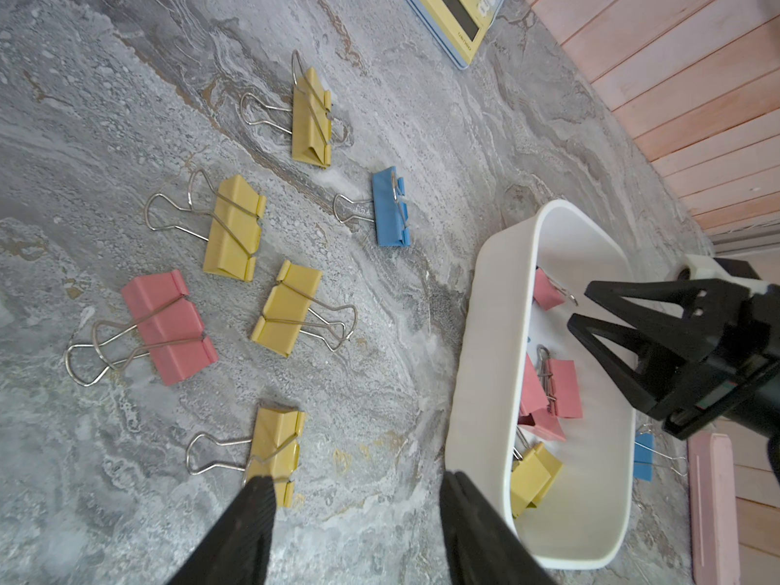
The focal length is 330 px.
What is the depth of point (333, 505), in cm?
20.7
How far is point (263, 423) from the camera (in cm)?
18.2
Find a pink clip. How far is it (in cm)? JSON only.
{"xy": [152, 291], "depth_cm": 15.6}
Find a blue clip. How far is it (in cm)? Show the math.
Position in the image: (393, 234)
Edges: (385, 169), (394, 245)
Span in pixels = √((394 - 385)² + (245 - 169)²) = 77 px
Real span ≈ 5.2 cm
Distance from the camera = focal length · real span / span in pixels = 330 · 5.2 / 77 = 22.3 cm
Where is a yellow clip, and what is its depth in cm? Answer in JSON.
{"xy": [279, 425], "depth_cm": 17.6}
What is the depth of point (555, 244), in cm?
30.2
